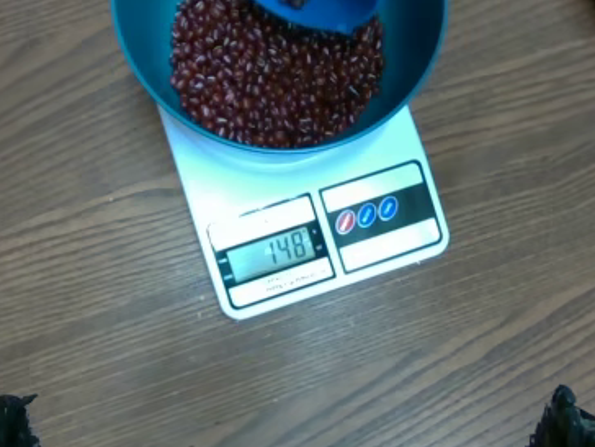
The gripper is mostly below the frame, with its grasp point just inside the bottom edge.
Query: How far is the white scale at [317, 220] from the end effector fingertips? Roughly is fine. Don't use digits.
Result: Twenty-five centimetres.
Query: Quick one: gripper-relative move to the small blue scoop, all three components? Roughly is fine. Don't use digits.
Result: Right: three centimetres, then up: six centimetres, then forward: twenty-five centimetres.
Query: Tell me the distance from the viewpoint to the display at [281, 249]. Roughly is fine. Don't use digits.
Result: Thirty-three centimetres.
